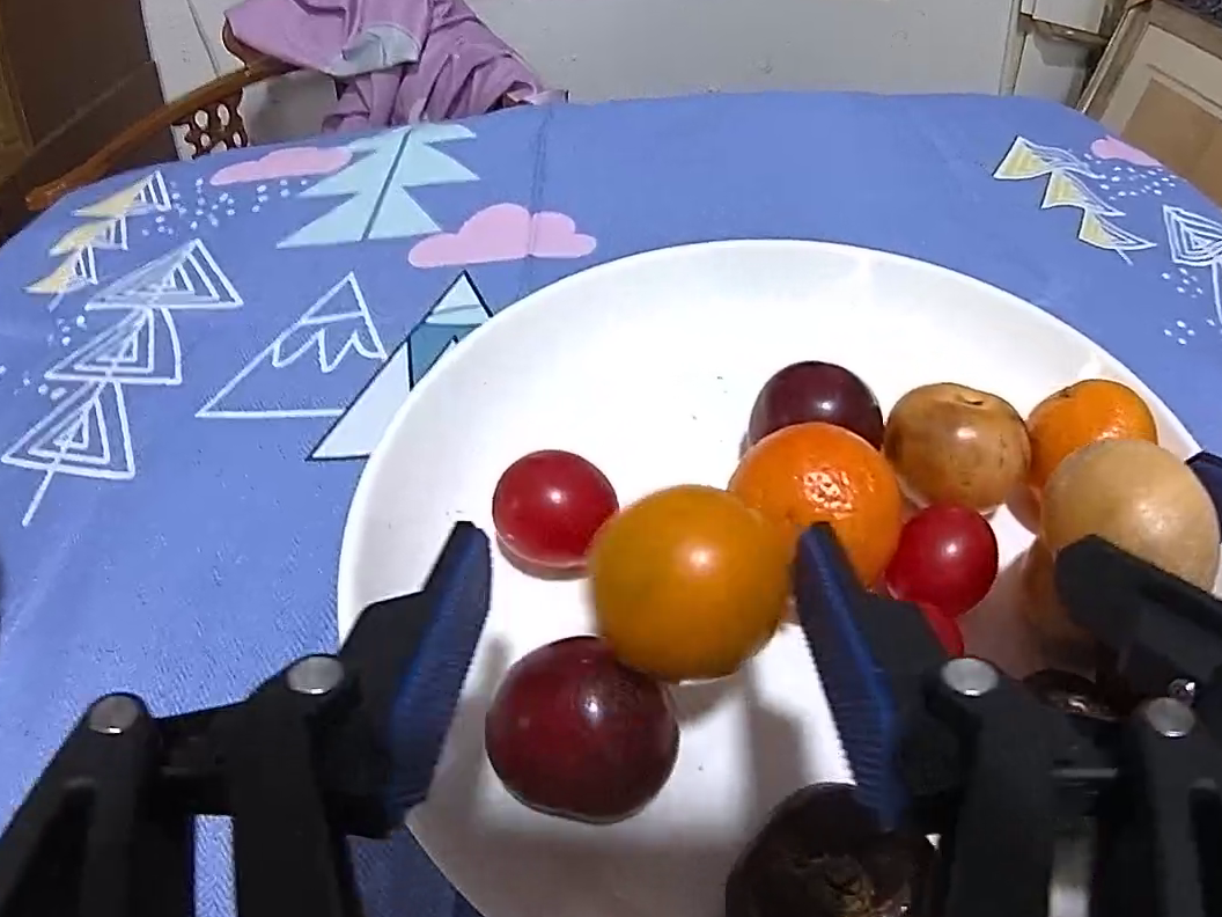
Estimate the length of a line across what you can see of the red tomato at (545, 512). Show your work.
True size ≈ 3.1 cm
Endpoints: (516, 557), (582, 458)
Apparent size = √((582 - 516)² + (557 - 458)²) = 119 px
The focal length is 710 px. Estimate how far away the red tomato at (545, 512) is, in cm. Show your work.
Depth = focal length · true size / apparent size = 710 · 3.1 / 119 = 18.5 cm
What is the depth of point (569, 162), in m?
0.38
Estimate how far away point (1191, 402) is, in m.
0.25
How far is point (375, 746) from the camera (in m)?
0.06
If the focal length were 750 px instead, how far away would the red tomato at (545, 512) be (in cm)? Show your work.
Depth = focal length · true size / apparent size = 750 · 3.1 / 119 = 19.5 cm
